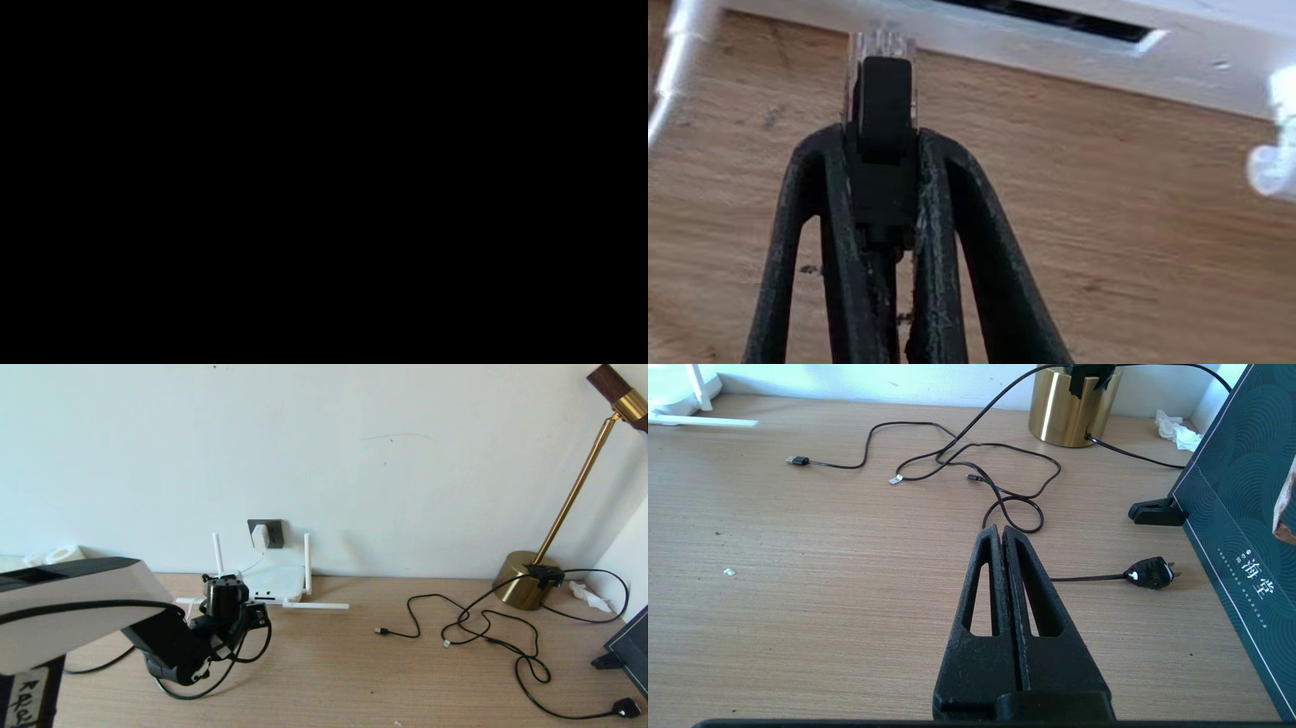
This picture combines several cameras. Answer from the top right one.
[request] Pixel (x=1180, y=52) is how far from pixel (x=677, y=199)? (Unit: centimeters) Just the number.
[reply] 9.8
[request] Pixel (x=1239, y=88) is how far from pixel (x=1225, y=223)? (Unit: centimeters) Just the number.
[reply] 2.7
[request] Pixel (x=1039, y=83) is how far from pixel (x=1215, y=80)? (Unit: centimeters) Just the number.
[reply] 3.3
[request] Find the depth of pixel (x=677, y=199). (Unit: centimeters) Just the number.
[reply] 14.0
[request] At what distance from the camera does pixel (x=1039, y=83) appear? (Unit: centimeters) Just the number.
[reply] 16.8
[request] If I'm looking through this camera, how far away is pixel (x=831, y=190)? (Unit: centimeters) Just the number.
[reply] 10.6
